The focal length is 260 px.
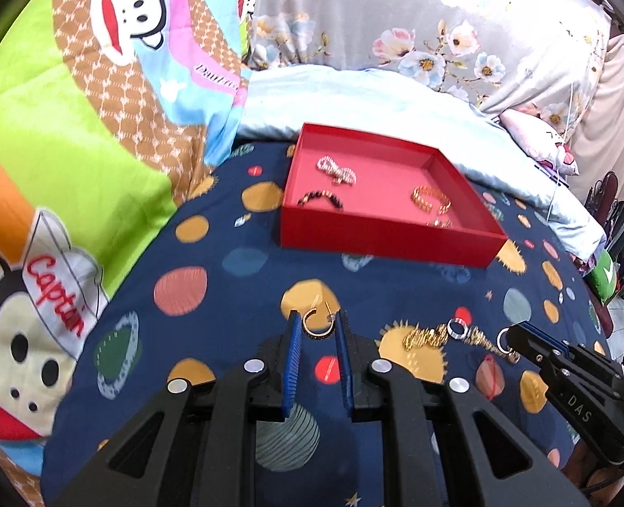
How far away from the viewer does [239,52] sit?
1.688ft

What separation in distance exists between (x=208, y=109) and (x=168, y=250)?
0.247 meters

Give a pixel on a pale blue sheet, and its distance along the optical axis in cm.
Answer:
(379, 102), 62.0 cm

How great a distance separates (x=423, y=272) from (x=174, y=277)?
232 mm

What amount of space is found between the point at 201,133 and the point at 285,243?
0.751 ft

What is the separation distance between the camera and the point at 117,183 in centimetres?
18.2

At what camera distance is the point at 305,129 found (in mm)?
369

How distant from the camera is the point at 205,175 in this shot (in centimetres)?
32.6

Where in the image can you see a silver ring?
[457, 328]

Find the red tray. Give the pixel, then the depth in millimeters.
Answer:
(383, 237), 222 millimeters

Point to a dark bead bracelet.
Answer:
(320, 198)

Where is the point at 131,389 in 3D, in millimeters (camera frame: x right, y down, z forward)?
(-126, 95, 125)

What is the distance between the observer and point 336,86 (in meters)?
0.715

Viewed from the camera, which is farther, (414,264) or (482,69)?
(482,69)

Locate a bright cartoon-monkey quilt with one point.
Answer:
(69, 169)

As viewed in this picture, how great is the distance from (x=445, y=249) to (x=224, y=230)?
0.222 meters

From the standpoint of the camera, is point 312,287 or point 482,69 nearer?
point 312,287

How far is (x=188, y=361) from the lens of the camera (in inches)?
5.93

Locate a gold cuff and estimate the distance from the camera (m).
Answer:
(431, 198), 0.339 m

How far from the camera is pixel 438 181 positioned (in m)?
0.372

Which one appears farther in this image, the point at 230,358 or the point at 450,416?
the point at 230,358

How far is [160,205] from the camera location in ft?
0.810

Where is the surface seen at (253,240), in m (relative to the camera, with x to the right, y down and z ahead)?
(-0.056, -0.013, 0.241)
